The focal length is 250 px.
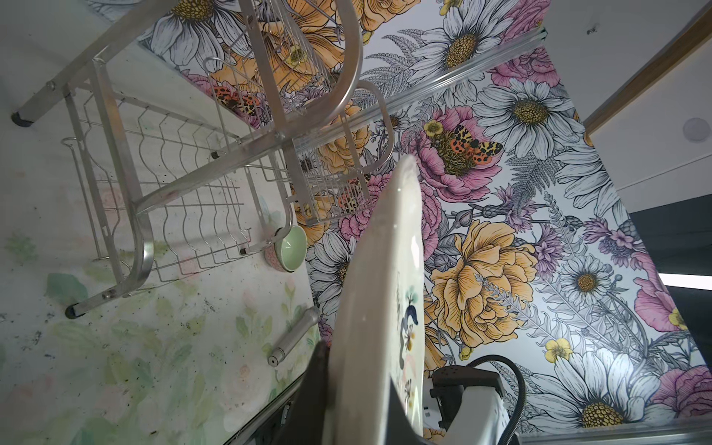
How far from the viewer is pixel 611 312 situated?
2.149 ft

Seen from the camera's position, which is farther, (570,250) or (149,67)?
(570,250)

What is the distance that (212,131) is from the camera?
2.040 feet

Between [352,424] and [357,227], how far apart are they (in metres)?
0.845

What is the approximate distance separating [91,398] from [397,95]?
0.979 metres

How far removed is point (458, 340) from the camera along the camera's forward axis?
757 millimetres

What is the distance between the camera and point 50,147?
324 mm

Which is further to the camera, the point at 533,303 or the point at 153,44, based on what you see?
the point at 533,303

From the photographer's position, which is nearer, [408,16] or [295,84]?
[408,16]

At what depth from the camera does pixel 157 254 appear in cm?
41.0

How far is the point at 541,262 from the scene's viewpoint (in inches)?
28.23

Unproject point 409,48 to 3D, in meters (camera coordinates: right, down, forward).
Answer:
(0.182, -0.451, 0.729)

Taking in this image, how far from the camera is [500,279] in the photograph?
74.4 centimetres

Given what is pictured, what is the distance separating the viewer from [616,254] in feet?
2.187

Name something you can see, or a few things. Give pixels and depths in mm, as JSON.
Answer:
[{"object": "grey metal cylinder", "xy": [295, 335], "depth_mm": 651}, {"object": "plate", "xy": [377, 308], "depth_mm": 76}]

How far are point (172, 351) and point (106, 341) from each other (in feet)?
0.294

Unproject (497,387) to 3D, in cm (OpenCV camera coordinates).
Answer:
(25.2, 27.2, 41.8)

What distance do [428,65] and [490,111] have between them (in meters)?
0.244
